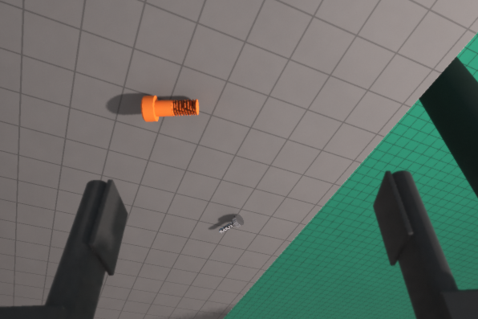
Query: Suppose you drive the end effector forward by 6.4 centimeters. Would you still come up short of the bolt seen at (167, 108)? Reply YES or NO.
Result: YES
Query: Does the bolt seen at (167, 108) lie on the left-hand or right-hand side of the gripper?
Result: left
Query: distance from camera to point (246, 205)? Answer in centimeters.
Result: around 37.1 centimeters
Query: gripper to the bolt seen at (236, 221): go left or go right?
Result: left
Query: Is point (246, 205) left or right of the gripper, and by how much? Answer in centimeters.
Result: 0.3 centimeters left
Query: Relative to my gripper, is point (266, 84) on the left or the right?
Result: right
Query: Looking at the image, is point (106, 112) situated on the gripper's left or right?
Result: left
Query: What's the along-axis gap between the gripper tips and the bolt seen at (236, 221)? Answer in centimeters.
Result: around 11.6 centimeters
